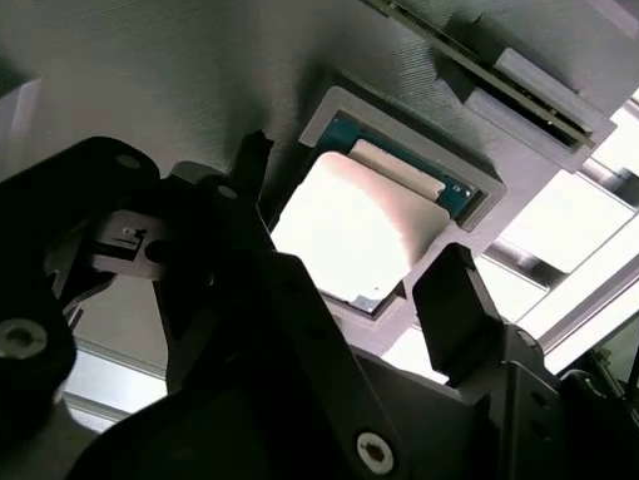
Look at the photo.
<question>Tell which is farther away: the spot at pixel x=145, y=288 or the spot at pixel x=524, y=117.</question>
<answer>The spot at pixel x=145, y=288 is further.</answer>
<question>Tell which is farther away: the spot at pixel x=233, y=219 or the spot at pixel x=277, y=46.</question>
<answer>The spot at pixel x=277, y=46 is further.</answer>
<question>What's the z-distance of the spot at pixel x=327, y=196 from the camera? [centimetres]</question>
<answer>Approximately 13.7 centimeters.</answer>
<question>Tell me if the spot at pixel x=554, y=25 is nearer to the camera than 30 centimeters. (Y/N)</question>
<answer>Y.</answer>
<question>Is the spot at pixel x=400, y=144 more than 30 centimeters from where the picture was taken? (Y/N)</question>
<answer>N.</answer>
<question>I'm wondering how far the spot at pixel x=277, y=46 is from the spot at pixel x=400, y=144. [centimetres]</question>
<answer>My estimate is 4.1 centimeters.</answer>
